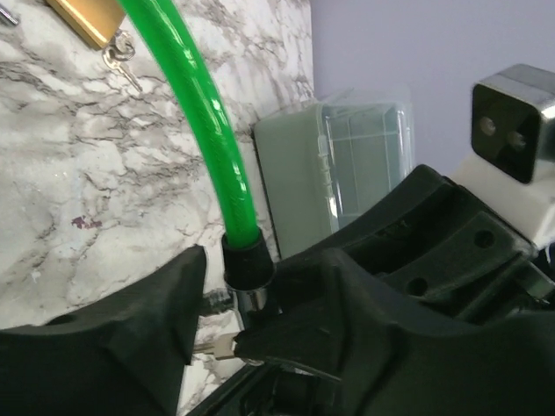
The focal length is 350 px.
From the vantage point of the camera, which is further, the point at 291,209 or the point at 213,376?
the point at 291,209

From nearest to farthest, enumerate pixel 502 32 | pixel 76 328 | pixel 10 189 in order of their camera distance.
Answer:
pixel 76 328, pixel 10 189, pixel 502 32

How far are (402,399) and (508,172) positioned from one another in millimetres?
139

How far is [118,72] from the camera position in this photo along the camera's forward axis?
0.295 m

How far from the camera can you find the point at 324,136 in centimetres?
45.0

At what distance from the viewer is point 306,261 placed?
6.58 inches

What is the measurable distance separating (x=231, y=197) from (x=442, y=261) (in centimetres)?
9.3

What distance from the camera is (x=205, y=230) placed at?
0.401 m

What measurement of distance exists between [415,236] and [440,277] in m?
0.040

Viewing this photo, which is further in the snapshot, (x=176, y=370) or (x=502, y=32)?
(x=502, y=32)

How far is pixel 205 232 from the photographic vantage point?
0.402 m

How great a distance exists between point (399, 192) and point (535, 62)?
68.1 cm

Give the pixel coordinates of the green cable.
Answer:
(202, 111)

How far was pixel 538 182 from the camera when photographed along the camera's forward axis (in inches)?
5.92

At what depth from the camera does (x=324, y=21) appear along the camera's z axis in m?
0.817

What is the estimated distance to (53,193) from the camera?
24.0 cm

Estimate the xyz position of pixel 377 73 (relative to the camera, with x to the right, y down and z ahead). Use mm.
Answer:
(223, -301, 767)

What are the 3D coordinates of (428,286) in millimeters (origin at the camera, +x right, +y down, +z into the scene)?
(62, 32, 140)
